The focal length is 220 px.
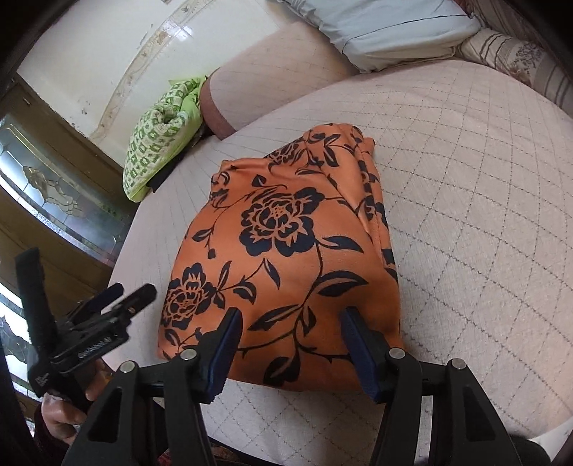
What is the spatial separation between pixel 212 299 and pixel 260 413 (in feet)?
0.360

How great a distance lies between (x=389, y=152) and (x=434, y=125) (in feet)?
0.264

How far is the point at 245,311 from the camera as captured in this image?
152 millimetres

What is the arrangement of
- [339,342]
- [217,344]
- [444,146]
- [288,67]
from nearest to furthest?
[217,344], [339,342], [444,146], [288,67]

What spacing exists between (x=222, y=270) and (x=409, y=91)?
15.19 inches

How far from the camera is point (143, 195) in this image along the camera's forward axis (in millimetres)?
791

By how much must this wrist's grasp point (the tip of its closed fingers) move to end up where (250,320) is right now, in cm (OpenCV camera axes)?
(-2.8, 1.0, 1.5)

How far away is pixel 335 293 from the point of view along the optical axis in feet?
0.396

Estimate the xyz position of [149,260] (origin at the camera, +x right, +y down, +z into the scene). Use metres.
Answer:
(-0.335, 0.019, 0.445)

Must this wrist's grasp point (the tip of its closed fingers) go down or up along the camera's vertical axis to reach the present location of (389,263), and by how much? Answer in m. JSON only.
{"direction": "up", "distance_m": 0.030}

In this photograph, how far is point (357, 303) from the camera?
0.112 metres

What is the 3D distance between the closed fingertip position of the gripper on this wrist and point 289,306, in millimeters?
12

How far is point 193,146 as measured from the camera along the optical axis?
27.55 inches

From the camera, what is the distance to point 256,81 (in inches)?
18.70

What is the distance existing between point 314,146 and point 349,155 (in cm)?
4.3

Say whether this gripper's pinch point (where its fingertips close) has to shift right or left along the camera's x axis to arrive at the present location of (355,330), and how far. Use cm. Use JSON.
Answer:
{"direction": "right", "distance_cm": 2.8}

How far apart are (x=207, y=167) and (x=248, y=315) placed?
0.502 meters

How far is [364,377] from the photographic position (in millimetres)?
75

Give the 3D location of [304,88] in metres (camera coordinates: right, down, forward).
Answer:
(0.038, -0.441, 0.471)

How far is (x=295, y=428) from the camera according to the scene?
0.443 ft

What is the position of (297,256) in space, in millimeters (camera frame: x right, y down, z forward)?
(4, 3, 148)

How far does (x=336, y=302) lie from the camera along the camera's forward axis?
0.119m

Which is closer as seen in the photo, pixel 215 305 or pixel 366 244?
pixel 366 244

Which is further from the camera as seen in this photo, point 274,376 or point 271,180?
point 271,180

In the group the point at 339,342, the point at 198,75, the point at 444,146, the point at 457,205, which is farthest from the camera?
the point at 198,75

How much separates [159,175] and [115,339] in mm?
778

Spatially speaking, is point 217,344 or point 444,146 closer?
point 217,344
